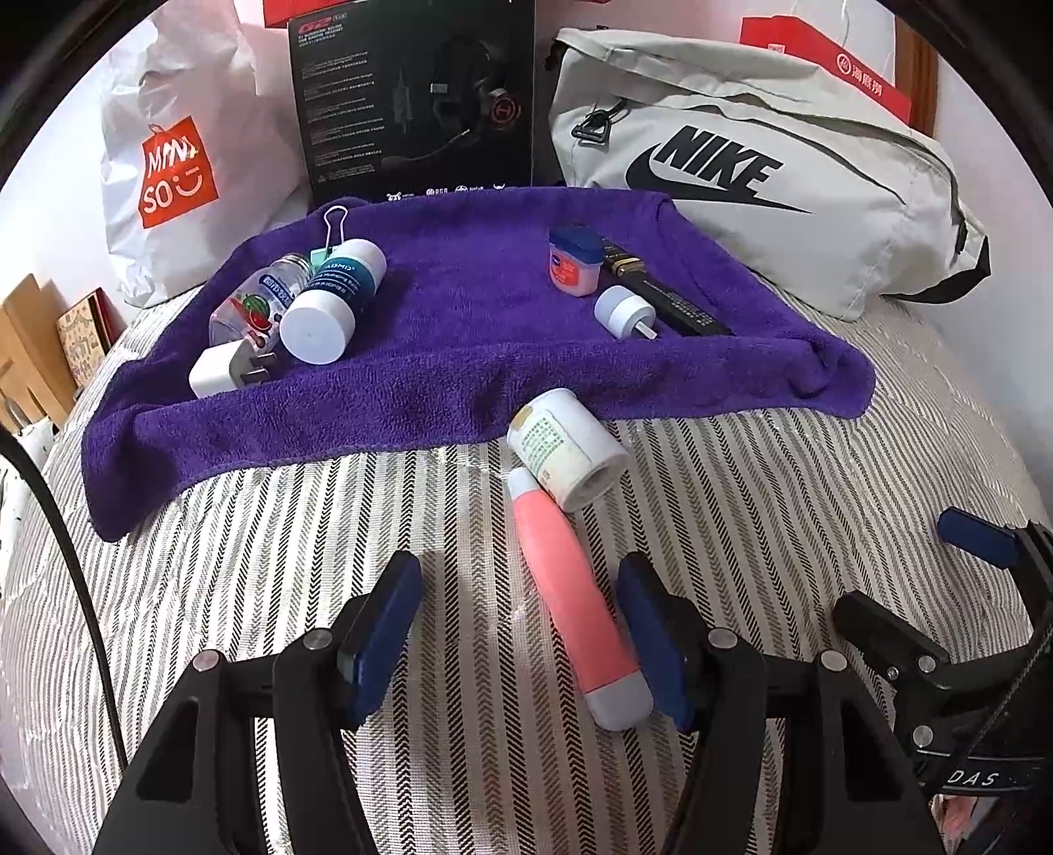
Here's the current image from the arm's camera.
Suppose a bug flipped the camera feed horizontally. Would the binder clip then show up to the right or left of the pink tube @ column 566, row 592? Return JSON. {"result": "right"}
Which way should the white charger slide to get farther from the centre of the photo, left or right? Return JSON. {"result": "left"}
If a depth image from this camera shows near things brighter, would the small blue-lidded jar @ column 573, row 260 appear darker than the white jar @ column 566, row 448? Return JSON. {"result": "yes"}
To get the white charger sliding toward the white cap @ column 626, row 313, which side of it do I hit, left or right, camera view? Return JSON. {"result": "left"}
Is it accurate to tell a viewer of this photo that the white cap @ column 626, row 313 sits on the left side of the white-capped bottle @ column 336, row 296? Return JSON. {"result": "no"}
In the camera image, which way does the gripper travel when it goes straight from the white jar @ column 566, row 448 over to the binder clip: right or left? Return JSON. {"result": "left"}
